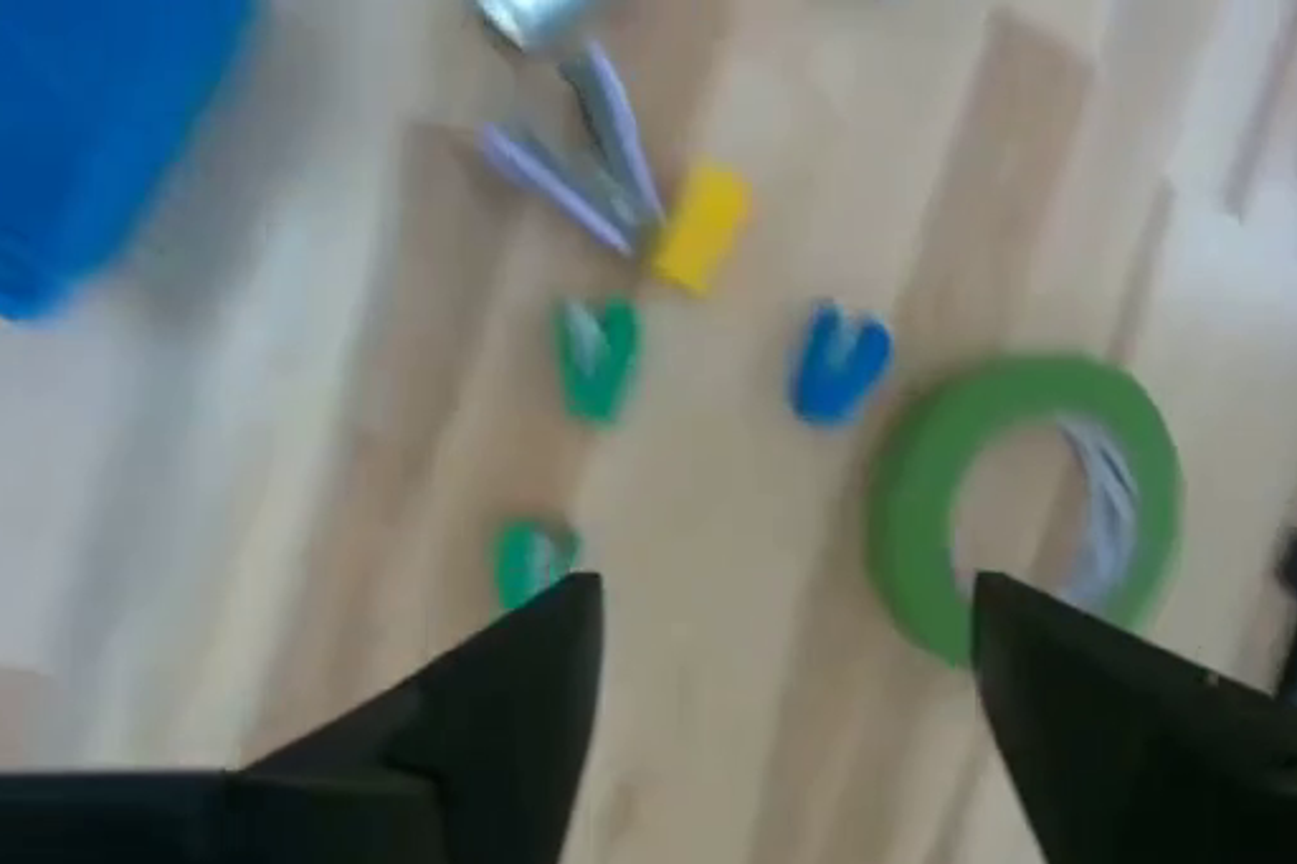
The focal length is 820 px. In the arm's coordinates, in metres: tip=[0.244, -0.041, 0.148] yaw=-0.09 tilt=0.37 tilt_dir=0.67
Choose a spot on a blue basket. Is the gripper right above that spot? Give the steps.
Blue basket: at (56, 87)
Going straight down, the gripper lands at: (612, 478)
Offset right in the picture ~ -0.144 m
Offset up in the picture ~ 0.108 m
Picture right, in the arm's axes = (cos(yaw), sin(yaw)) = (cos(-0.09), sin(-0.09)) = (0.996, -0.090)
Picture up, in the arm's axes = (-sin(yaw), cos(yaw)) = (0.090, 0.996)
Move = offset right * picture right + offset up * picture up = -0.144 * (0.996, -0.090) + 0.108 * (0.090, 0.996) = (-0.134, 0.121) m
Target = tip + move = (0.244, -0.041) + (-0.134, 0.121) = (0.110, 0.080) m
Distance to move = sqrt((-0.134)**2 + 0.121**2) = 0.181 m
Lined up (within 0.02 m)? 0.181 >= 0.02, so no
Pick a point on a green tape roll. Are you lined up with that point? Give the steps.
Green tape roll: at (1019, 391)
Going straight down, the gripper lands at: (612, 478)
Offset right in the picture ~ 0.138 m
Offset up in the picture ~ 0.028 m
Picture right, in the arm's axes = (cos(yaw), sin(yaw)) = (cos(-0.09), sin(-0.09)) = (0.996, -0.090)
Picture up, in the arm's axes = (-sin(yaw), cos(yaw)) = (0.090, 0.996)
Move = offset right * picture right + offset up * picture up = 0.138 * (0.996, -0.090) + 0.028 * (0.090, 0.996) = (0.140, 0.015) m
Target = tip + move = (0.244, -0.041) + (0.140, 0.015) = (0.384, -0.026) m
Distance to move = sqrt(0.140**2 + 0.015**2) = 0.141 m
Lined up (within 0.02 m)? 0.141 >= 0.02, so no
